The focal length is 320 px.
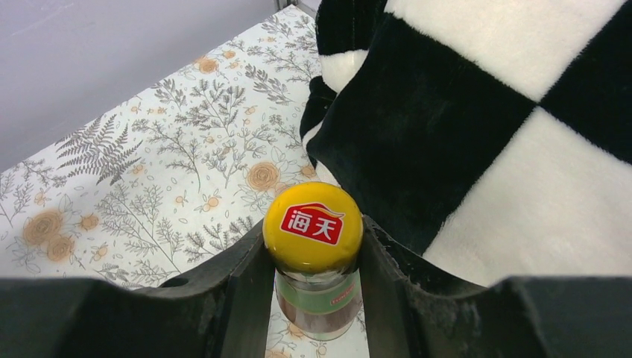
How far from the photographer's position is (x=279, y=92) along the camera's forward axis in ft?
1.491

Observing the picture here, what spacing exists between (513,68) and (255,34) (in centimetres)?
45.5

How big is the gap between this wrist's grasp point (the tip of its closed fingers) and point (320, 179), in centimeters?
21.8

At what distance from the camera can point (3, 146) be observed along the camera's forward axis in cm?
43.8

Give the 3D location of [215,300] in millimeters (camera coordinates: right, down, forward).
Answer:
(-20, 23, 61)

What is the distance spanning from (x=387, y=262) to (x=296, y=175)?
0.997 feet

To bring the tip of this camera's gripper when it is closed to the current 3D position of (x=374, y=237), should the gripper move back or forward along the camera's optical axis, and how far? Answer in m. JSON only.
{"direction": "back", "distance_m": 0.038}

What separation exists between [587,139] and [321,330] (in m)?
0.149

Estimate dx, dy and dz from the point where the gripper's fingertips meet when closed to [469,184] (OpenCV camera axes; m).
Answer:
(0.087, -0.017, 0.035)

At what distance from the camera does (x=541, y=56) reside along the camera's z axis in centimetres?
14.8

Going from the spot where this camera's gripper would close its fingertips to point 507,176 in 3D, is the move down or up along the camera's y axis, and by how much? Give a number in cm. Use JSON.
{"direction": "up", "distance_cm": 2.2}

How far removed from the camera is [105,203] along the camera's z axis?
0.385m

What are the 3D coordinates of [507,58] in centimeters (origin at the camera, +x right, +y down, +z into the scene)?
(9.2, -6.0, 15.6)

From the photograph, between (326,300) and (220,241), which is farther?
(220,241)

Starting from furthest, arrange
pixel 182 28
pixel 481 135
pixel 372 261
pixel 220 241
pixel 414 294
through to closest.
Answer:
pixel 182 28 > pixel 220 241 > pixel 481 135 > pixel 372 261 > pixel 414 294

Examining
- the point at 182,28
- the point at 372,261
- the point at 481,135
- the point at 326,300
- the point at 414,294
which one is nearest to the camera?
the point at 414,294

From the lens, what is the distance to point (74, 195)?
39.4cm

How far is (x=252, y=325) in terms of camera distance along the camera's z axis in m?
0.089

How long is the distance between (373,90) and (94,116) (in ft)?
1.556

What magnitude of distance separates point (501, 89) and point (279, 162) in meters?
0.278

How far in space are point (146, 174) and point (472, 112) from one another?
1.240 feet

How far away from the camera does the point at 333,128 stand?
27.4 cm

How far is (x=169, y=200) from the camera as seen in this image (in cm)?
38.2

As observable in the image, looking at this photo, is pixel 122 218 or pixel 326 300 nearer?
pixel 326 300

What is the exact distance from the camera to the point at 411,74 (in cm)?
19.0

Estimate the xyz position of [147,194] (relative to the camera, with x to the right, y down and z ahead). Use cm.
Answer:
(-20.8, 1.4, 38.8)

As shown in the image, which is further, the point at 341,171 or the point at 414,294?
the point at 341,171
